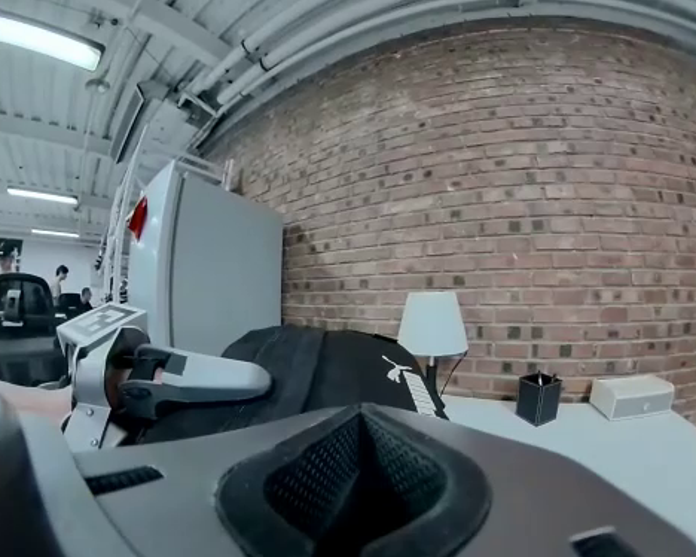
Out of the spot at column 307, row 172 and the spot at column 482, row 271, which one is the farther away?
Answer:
The spot at column 307, row 172.
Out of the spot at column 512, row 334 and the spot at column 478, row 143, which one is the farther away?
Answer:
The spot at column 478, row 143.
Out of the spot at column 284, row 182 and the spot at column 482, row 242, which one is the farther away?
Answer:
The spot at column 284, row 182.
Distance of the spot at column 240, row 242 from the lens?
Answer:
Approximately 85.4cm.
